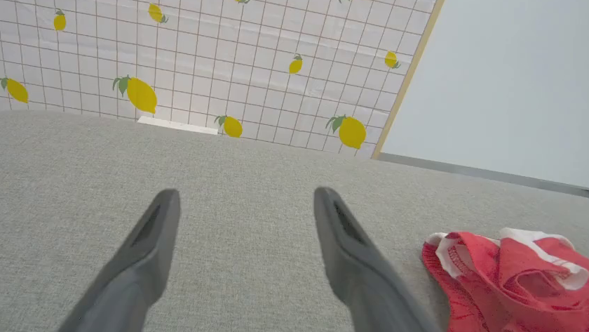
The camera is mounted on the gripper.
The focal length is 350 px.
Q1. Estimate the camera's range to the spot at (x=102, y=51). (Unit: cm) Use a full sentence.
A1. The spot at (x=102, y=51) sits 79.3 cm from the camera.

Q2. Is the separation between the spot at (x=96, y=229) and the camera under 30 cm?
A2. Yes

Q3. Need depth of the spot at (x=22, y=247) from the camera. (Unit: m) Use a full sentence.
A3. The spot at (x=22, y=247) has a depth from the camera of 0.204 m.

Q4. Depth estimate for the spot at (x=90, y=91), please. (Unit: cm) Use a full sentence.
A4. Relative to the camera, the spot at (x=90, y=91) sits at a depth of 84.1 cm.

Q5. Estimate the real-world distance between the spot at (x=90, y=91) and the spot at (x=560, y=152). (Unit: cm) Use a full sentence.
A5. Going straight from the spot at (x=90, y=91) to the spot at (x=560, y=152) covers 153.3 cm.

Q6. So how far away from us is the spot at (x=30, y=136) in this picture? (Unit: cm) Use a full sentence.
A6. The spot at (x=30, y=136) is at a depth of 32.6 cm.

